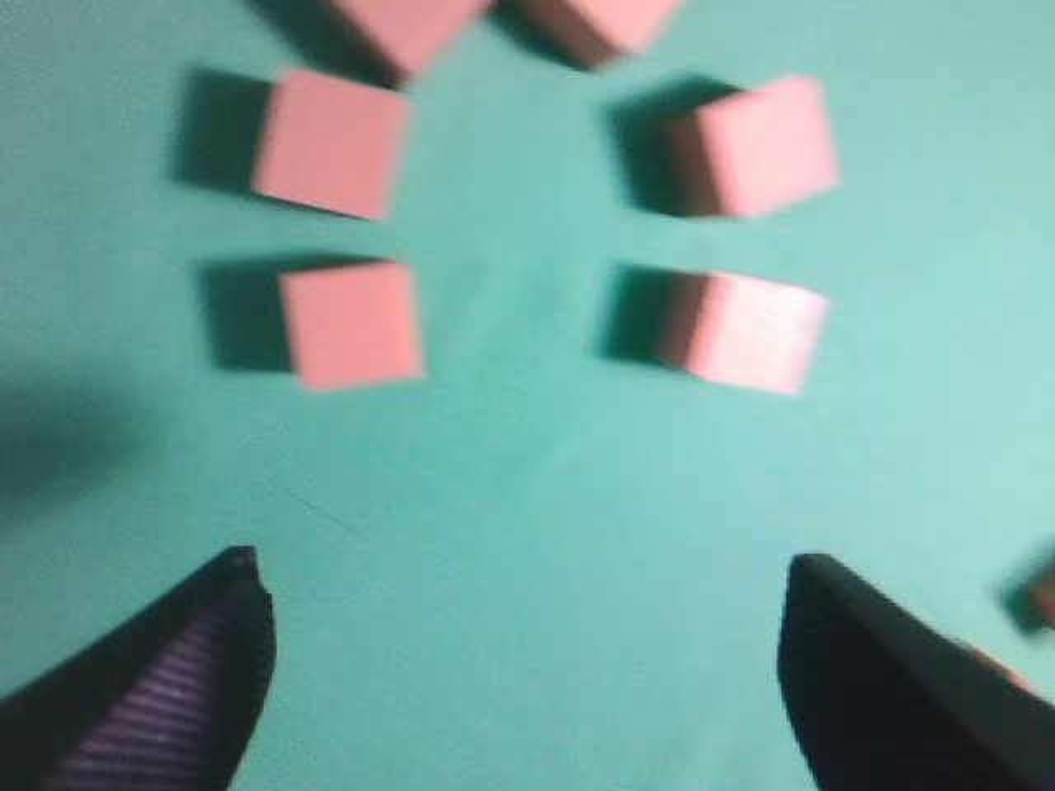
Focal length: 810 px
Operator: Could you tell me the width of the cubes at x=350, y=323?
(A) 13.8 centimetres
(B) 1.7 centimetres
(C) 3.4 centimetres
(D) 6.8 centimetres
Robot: C
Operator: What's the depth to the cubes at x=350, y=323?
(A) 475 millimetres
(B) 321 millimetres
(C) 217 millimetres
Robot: C
